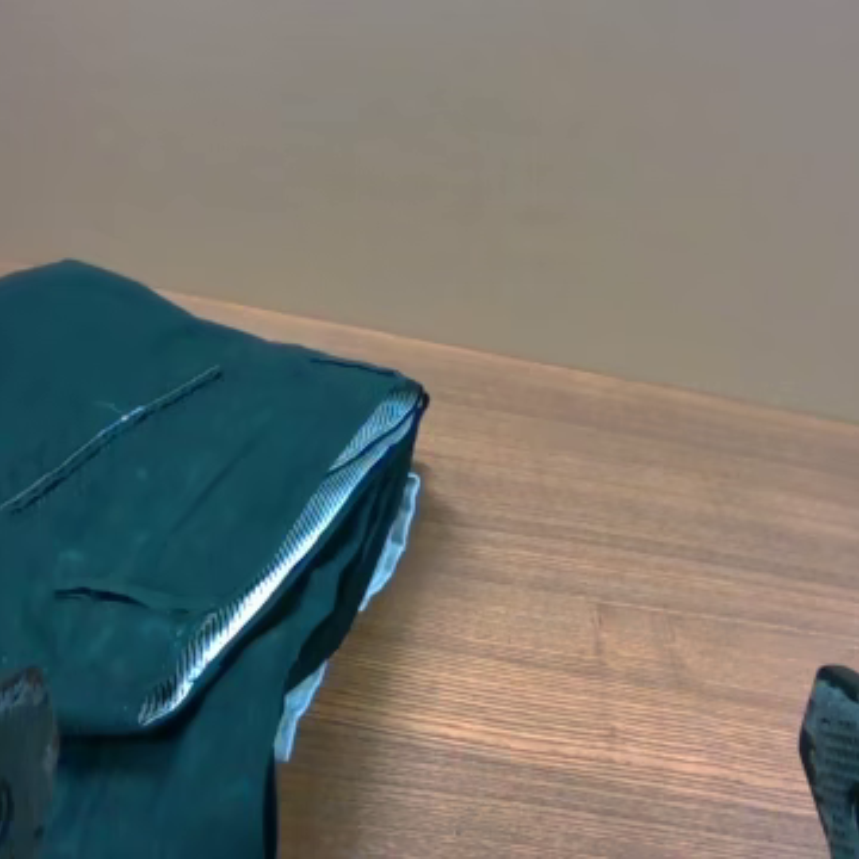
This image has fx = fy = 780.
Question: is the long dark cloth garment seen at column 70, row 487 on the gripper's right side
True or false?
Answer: false

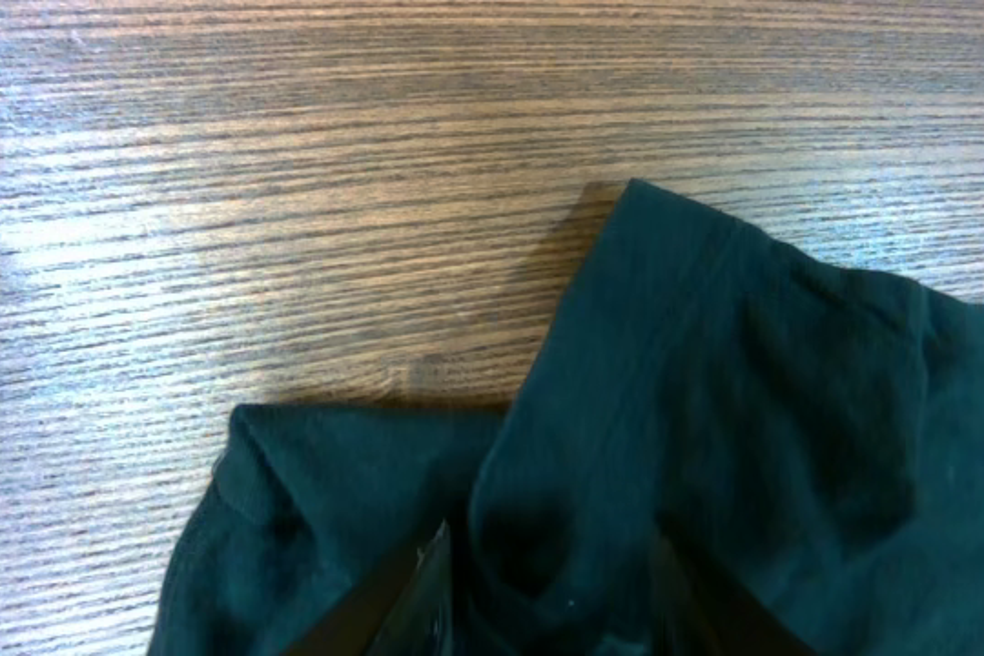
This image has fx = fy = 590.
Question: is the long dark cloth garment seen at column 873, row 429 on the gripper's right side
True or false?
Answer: true

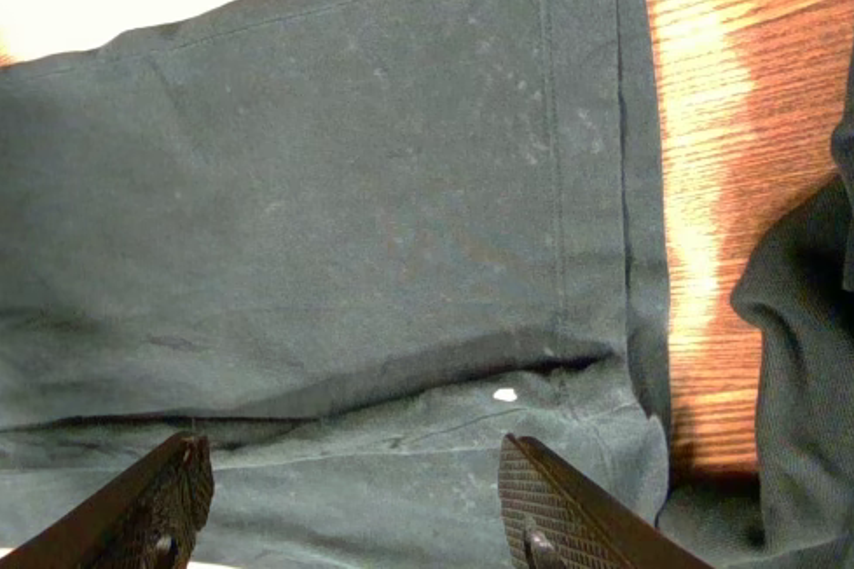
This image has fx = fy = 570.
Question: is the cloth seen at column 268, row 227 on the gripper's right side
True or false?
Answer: false

